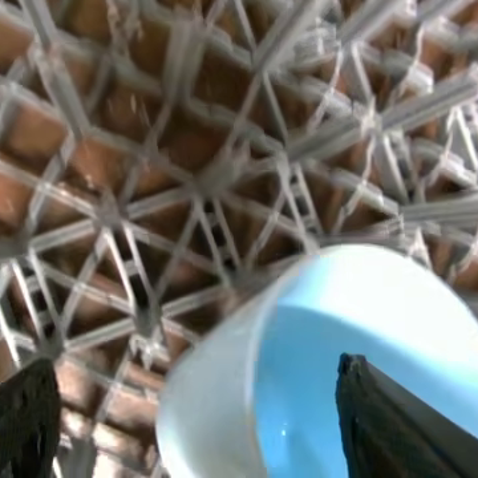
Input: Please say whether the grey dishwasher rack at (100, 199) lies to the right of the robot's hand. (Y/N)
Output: N
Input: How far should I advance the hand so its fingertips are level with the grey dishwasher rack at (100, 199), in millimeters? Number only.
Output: 146
